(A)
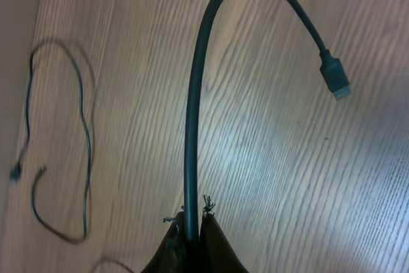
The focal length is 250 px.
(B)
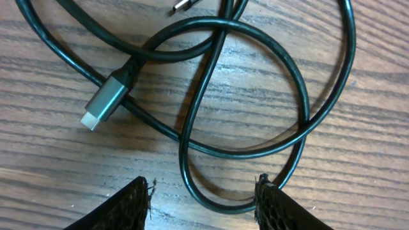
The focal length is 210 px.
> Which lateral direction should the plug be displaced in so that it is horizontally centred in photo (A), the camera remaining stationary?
Left
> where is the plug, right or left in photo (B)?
Left
